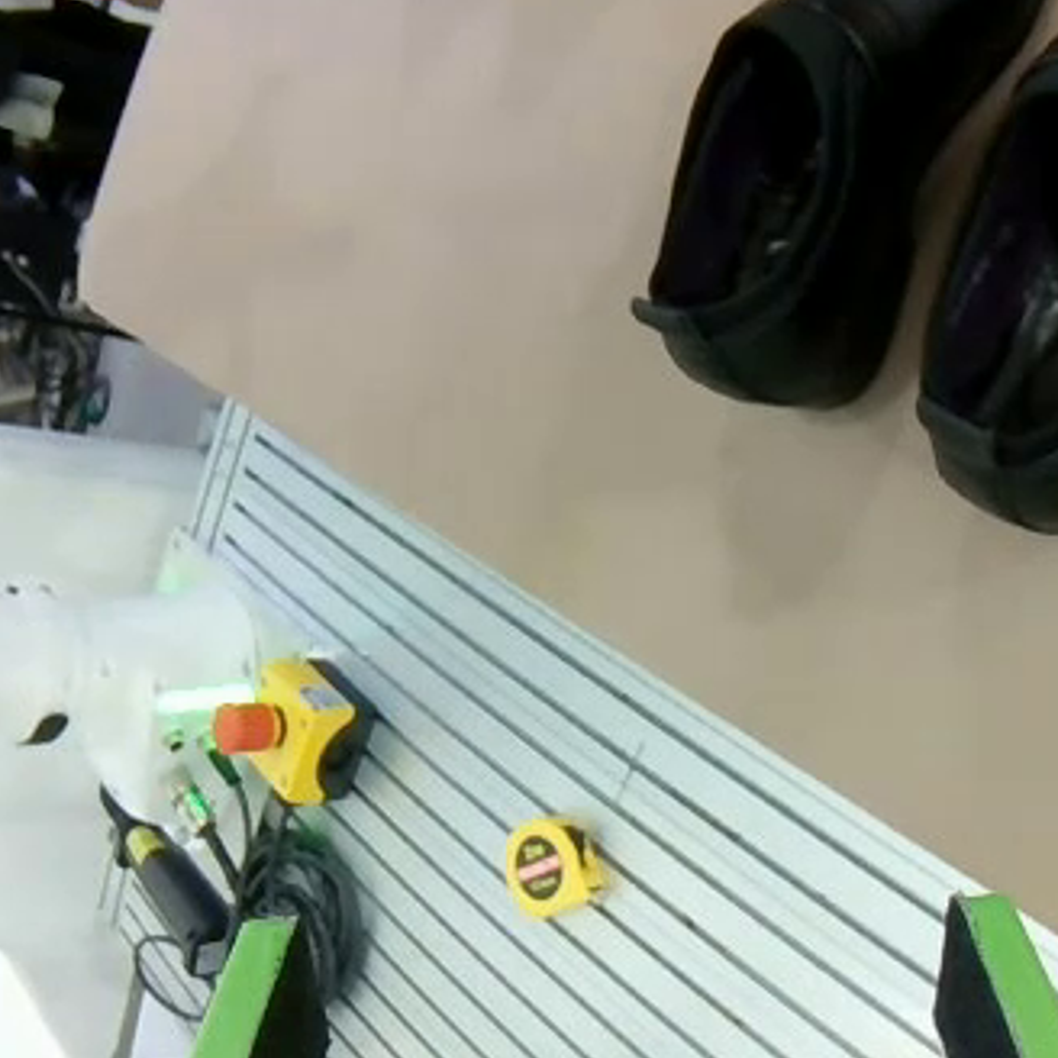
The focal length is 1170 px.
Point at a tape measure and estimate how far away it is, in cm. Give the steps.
Pixel: (556, 872)
Edges: (534, 820), (568, 911)
Apparent span = sqrt((568 - 534)^2 + (911 - 820)^2) = 97 px
Physical span ≈ 5.8 cm
Depth = focal length * physical span / apparent span = 1170 * 5.8 / 97 = 70.0 cm
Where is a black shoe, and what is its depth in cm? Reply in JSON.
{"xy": [837, 91], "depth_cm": 34.0}
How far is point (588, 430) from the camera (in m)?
0.52
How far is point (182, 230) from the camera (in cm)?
76.8
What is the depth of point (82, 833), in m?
2.10
